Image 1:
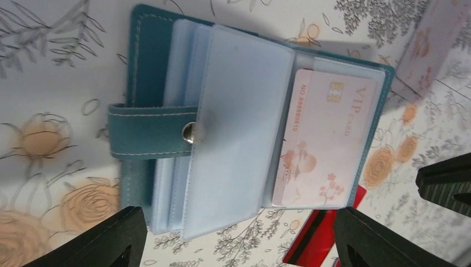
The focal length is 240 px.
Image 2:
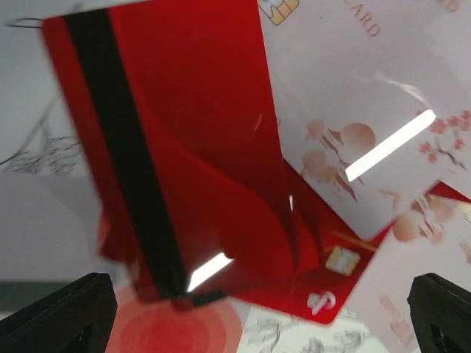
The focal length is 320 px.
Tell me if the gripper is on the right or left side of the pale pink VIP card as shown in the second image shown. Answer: left
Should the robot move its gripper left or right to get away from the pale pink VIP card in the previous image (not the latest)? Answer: left
